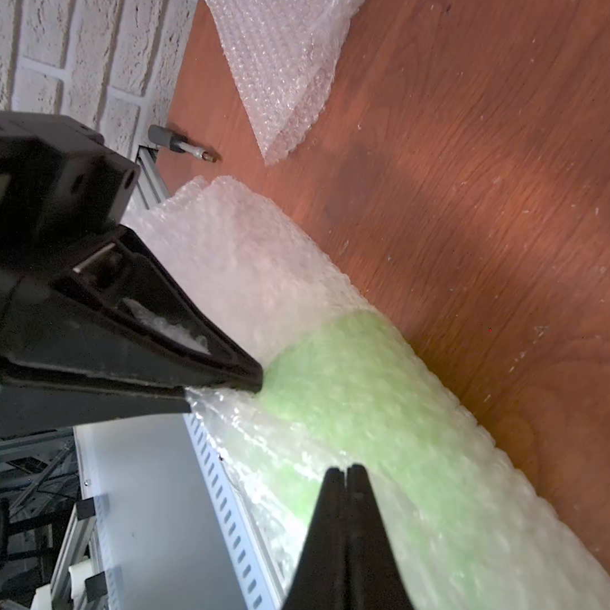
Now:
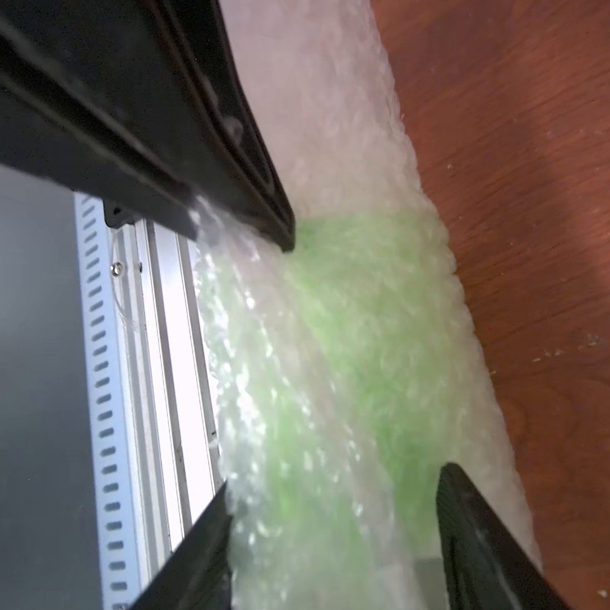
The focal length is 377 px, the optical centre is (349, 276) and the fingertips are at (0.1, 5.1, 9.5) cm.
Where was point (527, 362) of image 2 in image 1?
[507, 374]
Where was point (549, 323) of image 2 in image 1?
[504, 335]
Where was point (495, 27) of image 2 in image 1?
[373, 156]
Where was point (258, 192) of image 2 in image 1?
[226, 366]
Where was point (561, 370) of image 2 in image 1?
[532, 368]
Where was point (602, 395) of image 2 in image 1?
[571, 372]
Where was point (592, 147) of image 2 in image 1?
[465, 194]
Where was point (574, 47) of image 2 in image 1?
[423, 139]
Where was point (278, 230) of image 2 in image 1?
[245, 381]
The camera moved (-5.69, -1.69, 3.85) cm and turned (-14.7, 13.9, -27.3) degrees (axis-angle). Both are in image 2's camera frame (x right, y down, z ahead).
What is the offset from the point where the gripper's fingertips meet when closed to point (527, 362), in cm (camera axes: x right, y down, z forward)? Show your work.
Match in image 1: (507, 374)
Lens distortion: small
Corrected for the turn = (507, 374) rotated by (14.7, -13.9, 27.3) degrees = (372, 310)
Disparity in x = 372 - 527 = -155 px
Pixels from centre = 372 - 349 = 23 px
Depth = (focal length * move right - pixels from centre * move ahead) / disparity = (377 * (-5.69) - 23 * 3.85) / (-155) = (-2145.13 - 88.55) / (-155) = -2233.68 / (-155) = 14.4 cm
Right of the camera: about 6.9 cm
Down from the camera: about 3.1 cm
From the fingertips = (right, down, depth) - fingertips = (6.9, 3.1, 14.4) - (0.1, 5.1, 9.5) = (6.8, -2.0, 4.9) cm
Between the fingers? no
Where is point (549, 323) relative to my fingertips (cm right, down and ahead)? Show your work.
Match in image 1: (504, 335)
Lens distortion: small
Corrected for the turn = (504, 335) rotated by (14.7, -13.9, 27.3) degrees = (387, 279)
Disparity in x = 387 - 549 = -162 px
Pixels from centre = 387 - 349 = 38 px
Depth = (focal length * move right - pixels from centre * move ahead) / disparity = (377 * (-5.69) - 38 * 3.85) / (-162) = (-2145.13 - 146.3) / (-162) = -2291.43 / (-162) = 14.1 cm
Right of the camera = (x - centre x) * depth / focal length = (549 - 349) * 14.1 / 377 = 7.5 cm
Down from the camera = (y - centre y) * depth / focal length = (323 - 276) * 14.1 / 377 = 1.8 cm
From the fingertips = (right, down, depth) - fingertips = (7.5, 1.8, 14.1) - (0.1, 5.1, 9.5) = (7.4, -3.3, 4.6) cm
Between the fingers? no
